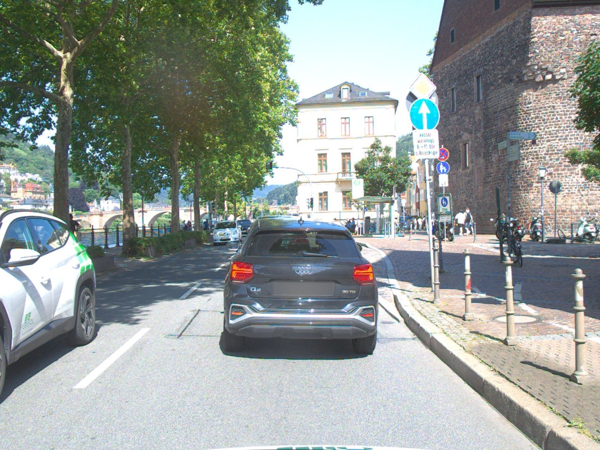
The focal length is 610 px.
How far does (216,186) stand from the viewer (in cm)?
7576

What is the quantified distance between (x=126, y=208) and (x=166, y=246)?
4.14m

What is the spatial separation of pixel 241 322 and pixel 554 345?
130 inches

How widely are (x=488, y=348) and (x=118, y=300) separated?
7774 mm

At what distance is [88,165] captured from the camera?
39871 millimetres

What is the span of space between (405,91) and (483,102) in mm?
35301

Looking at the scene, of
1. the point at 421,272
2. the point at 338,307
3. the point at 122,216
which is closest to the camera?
the point at 338,307

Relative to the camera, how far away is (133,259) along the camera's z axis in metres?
25.4

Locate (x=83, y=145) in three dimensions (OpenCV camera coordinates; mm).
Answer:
(-11639, -4080, 32369)

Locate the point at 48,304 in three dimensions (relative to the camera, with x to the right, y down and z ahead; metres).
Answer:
(-2.63, 0.79, 6.30)

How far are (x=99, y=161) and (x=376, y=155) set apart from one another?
63.6ft

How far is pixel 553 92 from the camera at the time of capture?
3898cm

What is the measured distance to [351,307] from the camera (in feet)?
20.7

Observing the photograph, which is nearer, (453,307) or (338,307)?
(338,307)

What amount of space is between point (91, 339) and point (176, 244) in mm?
26040

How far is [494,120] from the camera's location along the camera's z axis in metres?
43.9

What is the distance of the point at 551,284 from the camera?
37.4 feet

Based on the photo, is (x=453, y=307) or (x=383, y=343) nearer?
(x=383, y=343)

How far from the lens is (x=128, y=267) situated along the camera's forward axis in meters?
20.9

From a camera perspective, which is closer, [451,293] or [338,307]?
[338,307]

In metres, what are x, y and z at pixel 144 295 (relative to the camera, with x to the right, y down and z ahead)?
(-3.22, 1.39, 12.48)

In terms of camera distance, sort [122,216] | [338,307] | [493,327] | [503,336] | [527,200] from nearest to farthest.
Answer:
[338,307]
[503,336]
[493,327]
[122,216]
[527,200]

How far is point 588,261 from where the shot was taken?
55.2 ft
